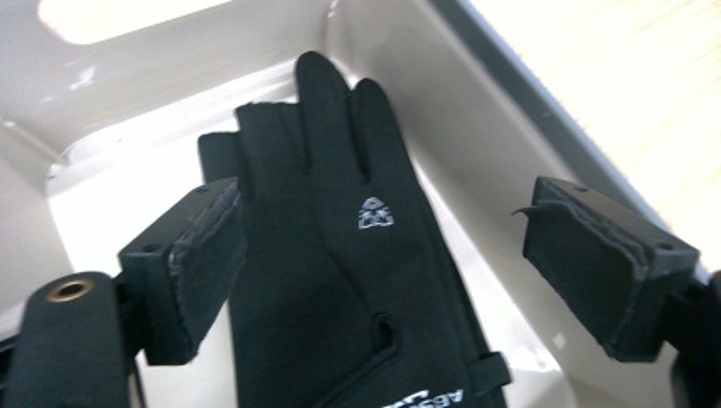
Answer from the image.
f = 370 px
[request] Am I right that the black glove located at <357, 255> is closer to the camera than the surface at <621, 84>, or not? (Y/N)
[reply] Y
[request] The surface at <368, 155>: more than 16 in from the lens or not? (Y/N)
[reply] N
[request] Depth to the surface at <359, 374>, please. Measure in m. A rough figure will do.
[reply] It's about 0.16 m away.
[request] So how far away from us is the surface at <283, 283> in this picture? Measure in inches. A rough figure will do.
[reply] Approximately 7 in.
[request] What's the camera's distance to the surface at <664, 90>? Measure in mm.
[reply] 266 mm from the camera.
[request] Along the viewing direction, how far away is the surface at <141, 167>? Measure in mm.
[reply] Roughly 194 mm from the viewpoint.
